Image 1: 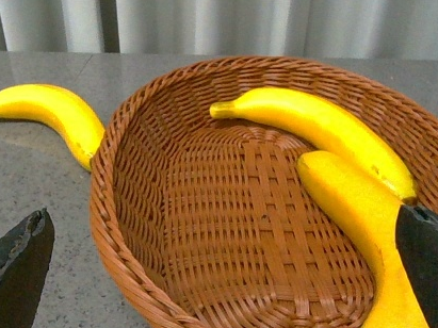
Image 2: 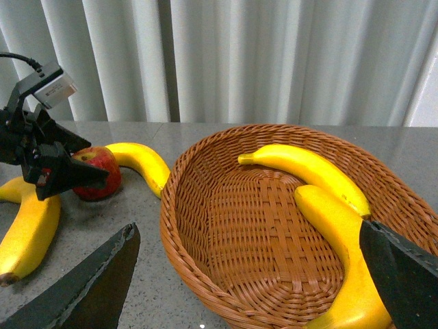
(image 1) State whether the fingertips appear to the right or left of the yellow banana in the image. Left
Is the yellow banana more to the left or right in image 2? Left
